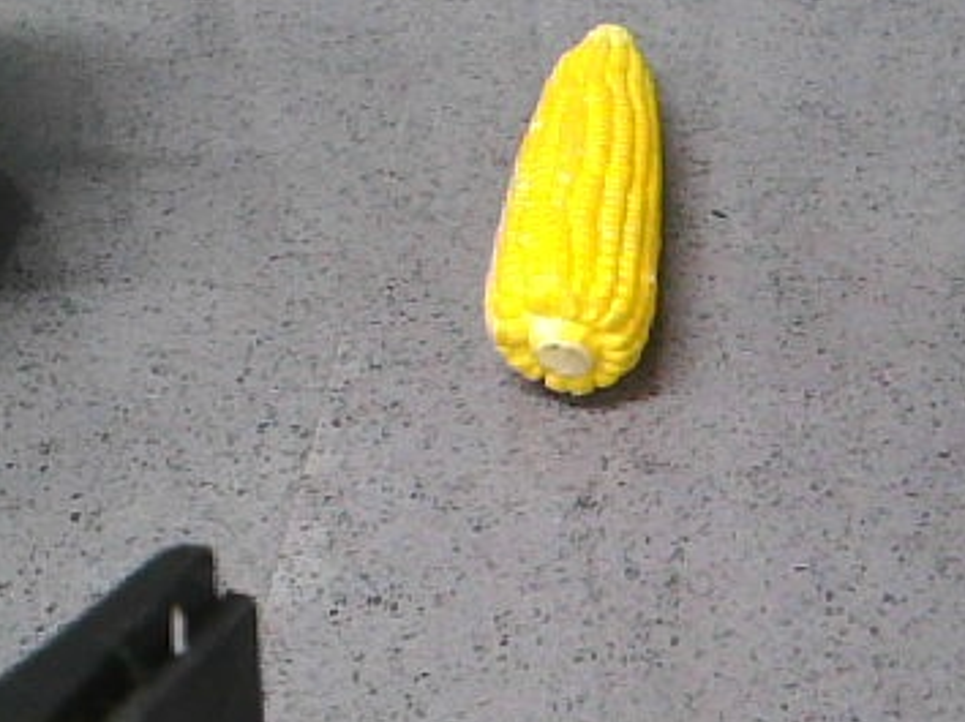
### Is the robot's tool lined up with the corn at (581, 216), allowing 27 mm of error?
no

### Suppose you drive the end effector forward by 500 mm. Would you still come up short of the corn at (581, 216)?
no

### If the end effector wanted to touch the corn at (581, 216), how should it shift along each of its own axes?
left 16 mm, down 58 mm, forward 289 mm

